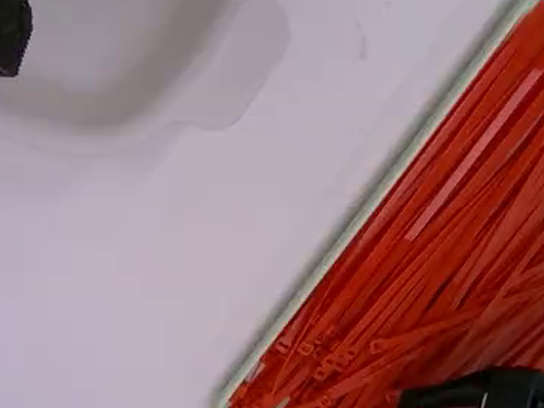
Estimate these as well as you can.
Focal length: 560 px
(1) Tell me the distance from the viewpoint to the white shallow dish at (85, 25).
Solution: Relative to the camera, the white shallow dish at (85, 25) sits at a depth of 249 mm.
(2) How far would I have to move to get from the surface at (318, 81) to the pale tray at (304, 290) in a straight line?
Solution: Between the surface at (318, 81) and the pale tray at (304, 290), the distance is 116 mm.
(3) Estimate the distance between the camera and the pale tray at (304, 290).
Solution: Seen from the camera, the pale tray at (304, 290) lies at a depth of 321 mm.
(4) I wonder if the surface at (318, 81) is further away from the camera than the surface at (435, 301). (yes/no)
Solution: no
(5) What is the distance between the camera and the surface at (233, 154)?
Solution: Measured from the camera, the surface at (233, 154) is 290 mm away.
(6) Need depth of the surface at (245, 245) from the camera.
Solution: The estimated depth of the surface at (245, 245) from the camera is 313 mm.
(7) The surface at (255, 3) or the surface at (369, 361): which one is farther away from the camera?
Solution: Comparing how far the surface at (255, 3) and the surface at (369, 361) are from the camera, the farther is the surface at (369, 361).
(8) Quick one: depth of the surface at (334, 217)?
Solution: The distance between the camera and the surface at (334, 217) comes out to 319 mm.
